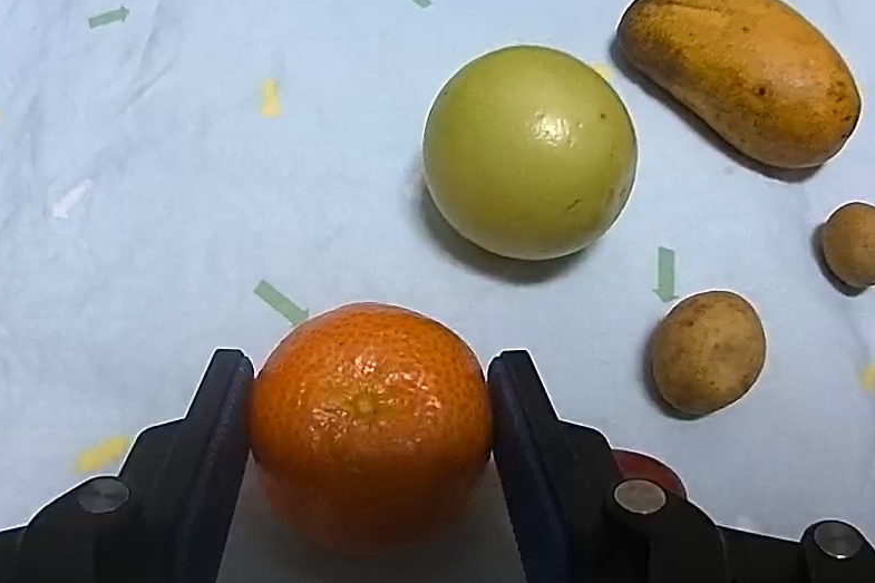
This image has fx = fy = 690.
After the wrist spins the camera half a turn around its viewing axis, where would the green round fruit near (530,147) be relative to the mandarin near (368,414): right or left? left
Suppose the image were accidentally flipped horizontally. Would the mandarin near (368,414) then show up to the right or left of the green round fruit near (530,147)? right
